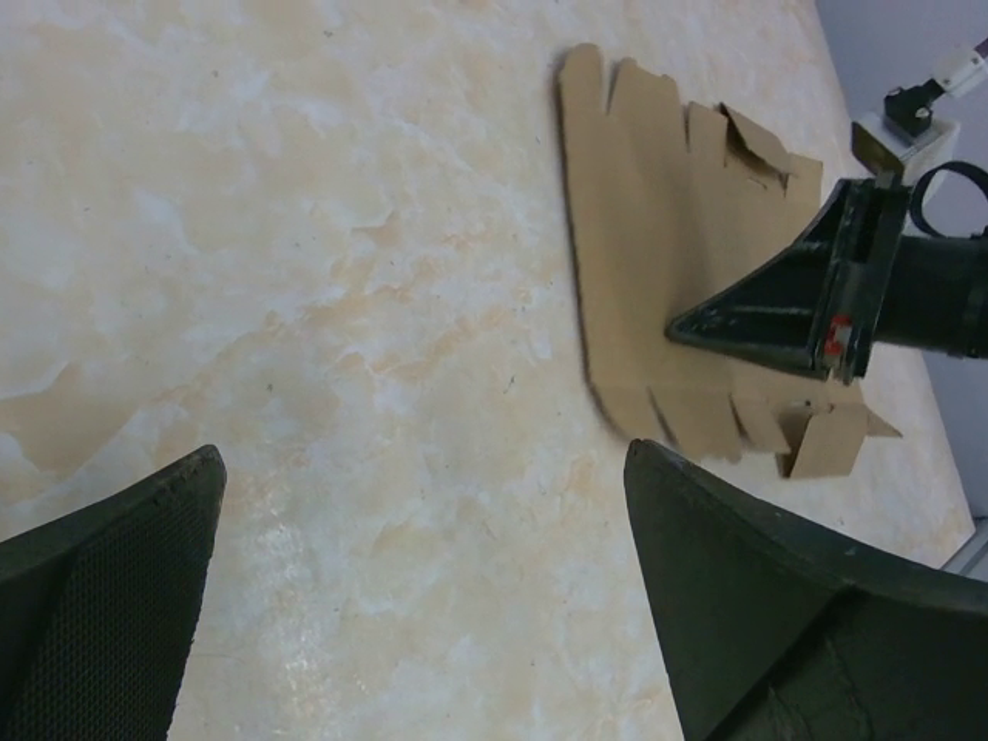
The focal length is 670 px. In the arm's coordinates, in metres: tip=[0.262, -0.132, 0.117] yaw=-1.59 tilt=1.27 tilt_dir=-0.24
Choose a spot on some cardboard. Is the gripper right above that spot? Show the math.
Cardboard: pixel (692, 192)
Where the gripper would land: (253, 505)
Gap right in the picture: about 0.291 m
Gap up in the picture: about 0.236 m
Picture right, in the arm's axes = (cos(yaw), sin(yaw)) = (cos(-1.59), sin(-1.59)) = (-0.019, -1.000)
Picture up, in the arm's axes = (-sin(yaw), cos(yaw)) = (1.000, -0.019)
Move = gap right * picture right + gap up * picture up = 0.291 * (-0.019, -1.000) + 0.236 * (1.000, -0.019) = (0.230, -0.295) m
Target = tip + move = (0.262, -0.132) + (0.230, -0.295) = (0.492, -0.427) m
Length of the move = sqrt(0.230^2 + (-0.295)^2) = 0.374 m
Lined up (within 0.02 m)? 0.374 >= 0.02, so no
